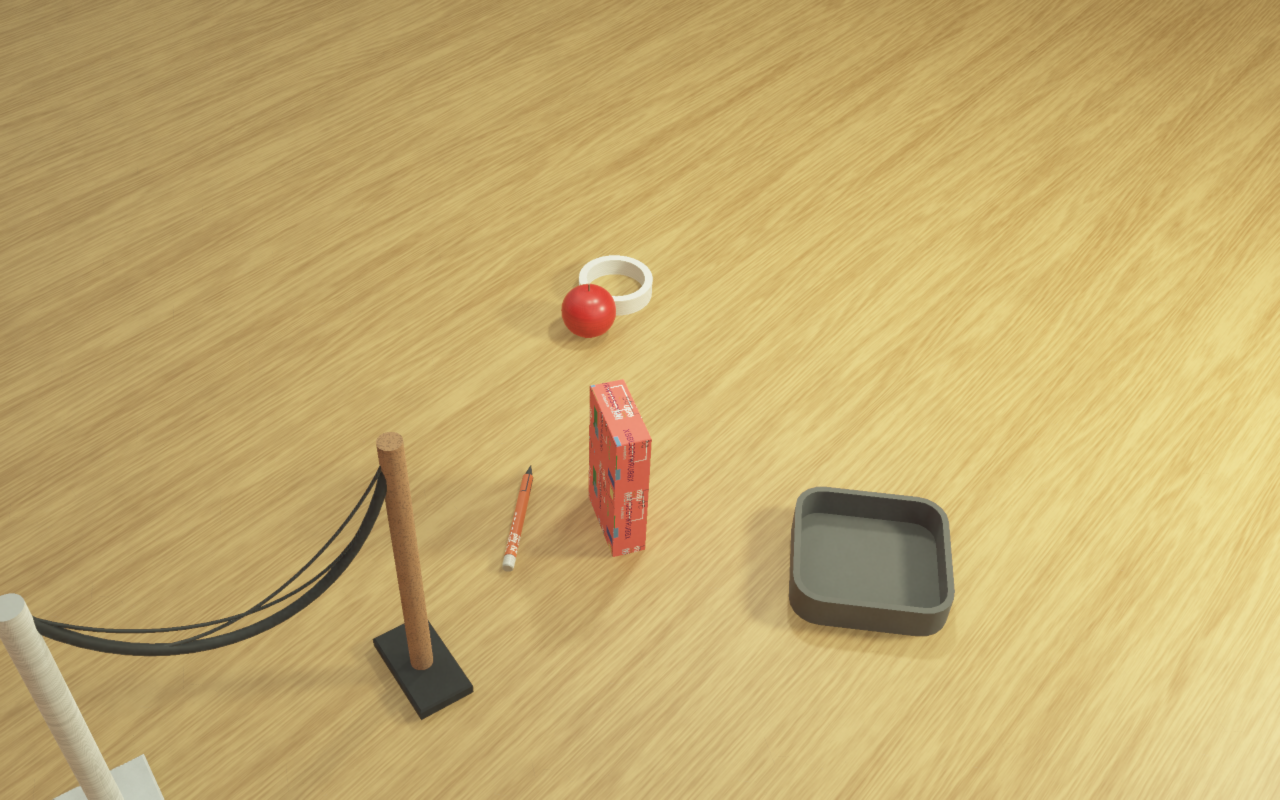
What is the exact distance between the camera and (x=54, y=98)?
6.321 feet

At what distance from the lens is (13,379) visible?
1475 mm

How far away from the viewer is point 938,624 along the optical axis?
1247mm

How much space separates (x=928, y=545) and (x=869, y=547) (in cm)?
6.4

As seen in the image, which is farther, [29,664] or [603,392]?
[603,392]

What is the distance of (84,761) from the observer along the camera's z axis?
98.5 cm

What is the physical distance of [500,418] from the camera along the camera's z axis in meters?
1.457

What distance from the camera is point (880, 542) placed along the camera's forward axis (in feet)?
4.389

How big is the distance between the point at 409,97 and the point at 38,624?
4.125 feet

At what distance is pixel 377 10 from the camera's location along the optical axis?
217.1 cm

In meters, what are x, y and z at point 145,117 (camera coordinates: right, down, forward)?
(-0.753, -0.430, 1.897)

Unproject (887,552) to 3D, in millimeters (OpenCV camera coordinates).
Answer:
(264, 163, 1328)

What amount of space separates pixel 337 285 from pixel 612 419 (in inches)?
22.39

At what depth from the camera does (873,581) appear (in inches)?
51.15

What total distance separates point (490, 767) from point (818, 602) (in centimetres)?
35.6

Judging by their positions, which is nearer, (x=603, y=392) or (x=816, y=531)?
(x=603, y=392)

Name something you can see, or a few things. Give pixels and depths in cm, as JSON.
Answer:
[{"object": "marker", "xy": [518, 521], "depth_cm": 132.9}]
